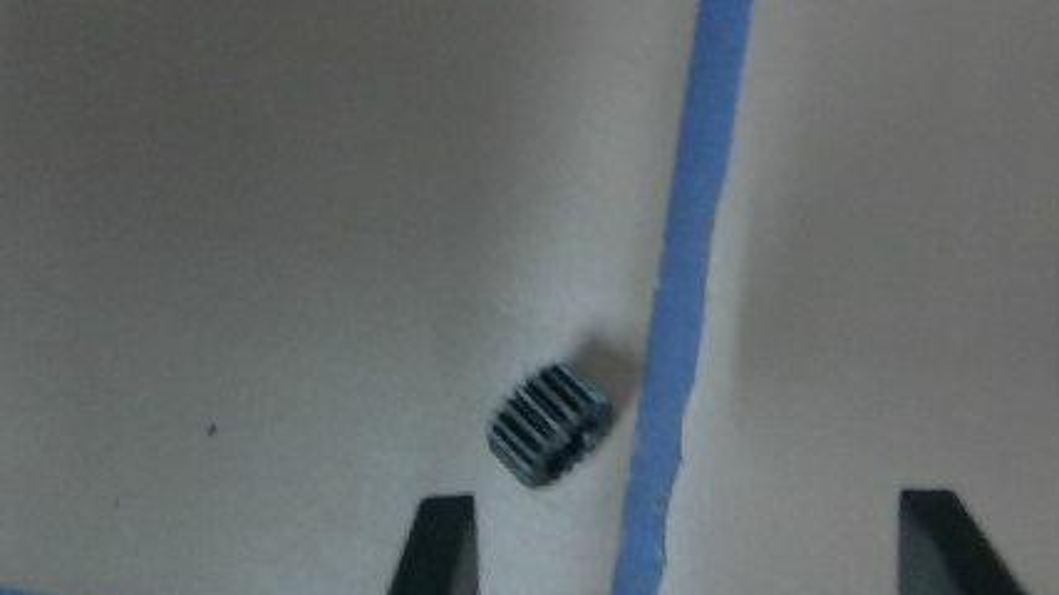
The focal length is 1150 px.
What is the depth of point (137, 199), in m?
0.244
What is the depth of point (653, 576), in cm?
22.4
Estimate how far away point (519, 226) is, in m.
0.227
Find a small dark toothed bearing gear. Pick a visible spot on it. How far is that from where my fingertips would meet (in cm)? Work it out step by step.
Where the fingertips would meet: at (685, 554), depth ≈ 16.0 cm
Small dark toothed bearing gear: at (554, 417), depth ≈ 22.2 cm
Ahead = object depth − fingertip depth = 22.2 − 16.0 = 6.2 cm
Right of the fingertips ≈ -2.1 cm
Down from the fingertips ≈ -0.4 cm
Straight-line distance = √(ahead² + right² + down²) = √(6.2² + (-2.1)² + (-0.4)²) = 6.6 cm
